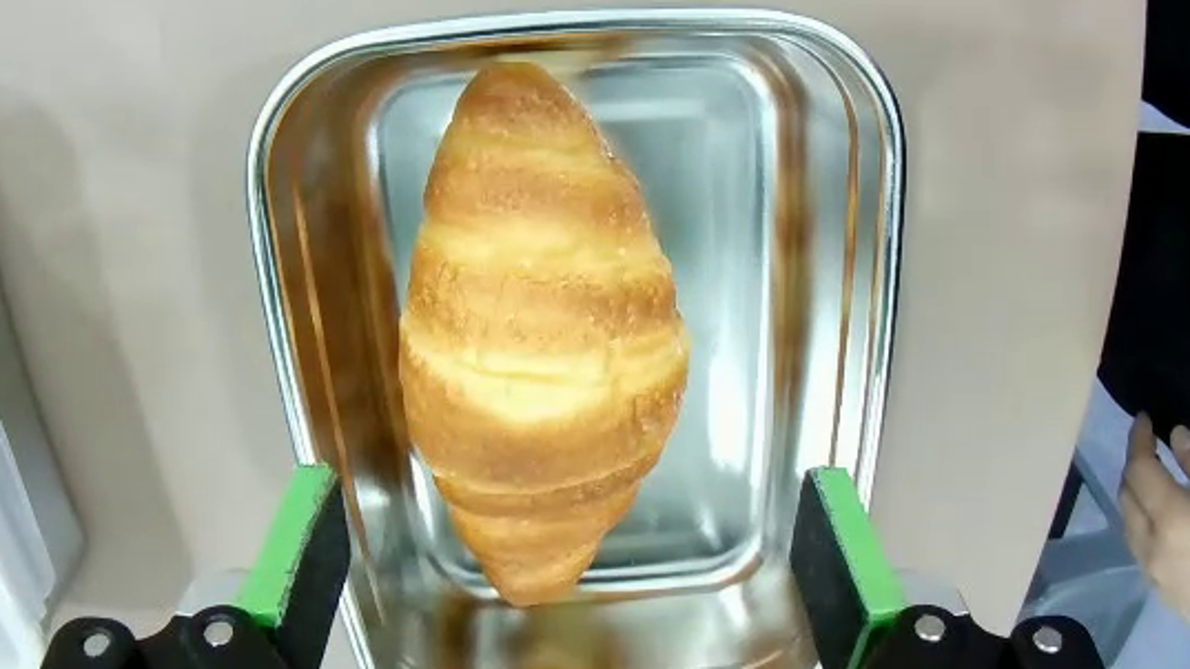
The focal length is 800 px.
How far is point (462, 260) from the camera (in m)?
0.17
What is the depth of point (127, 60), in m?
0.19
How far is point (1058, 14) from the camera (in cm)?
19.0
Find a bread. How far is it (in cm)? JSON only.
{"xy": [544, 346], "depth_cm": 16.4}
